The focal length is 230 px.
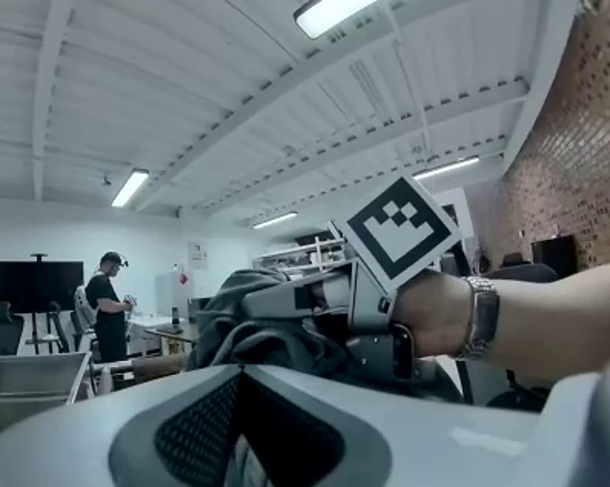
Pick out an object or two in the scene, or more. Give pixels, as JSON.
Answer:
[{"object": "heaped cloth", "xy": [266, 323]}]

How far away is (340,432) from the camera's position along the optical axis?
0.058 meters

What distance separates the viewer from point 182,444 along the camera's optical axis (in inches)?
2.10

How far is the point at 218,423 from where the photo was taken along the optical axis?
7.4 cm

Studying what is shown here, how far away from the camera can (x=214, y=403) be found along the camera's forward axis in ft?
0.237

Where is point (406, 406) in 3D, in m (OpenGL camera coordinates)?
(0.038, -0.054, -0.070)

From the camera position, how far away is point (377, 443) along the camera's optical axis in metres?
0.054

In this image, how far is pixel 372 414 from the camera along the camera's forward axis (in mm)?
67

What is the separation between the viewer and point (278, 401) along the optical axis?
0.254 feet

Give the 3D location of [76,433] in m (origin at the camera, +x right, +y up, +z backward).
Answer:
(-0.059, -0.054, -0.031)

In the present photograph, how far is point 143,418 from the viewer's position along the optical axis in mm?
47
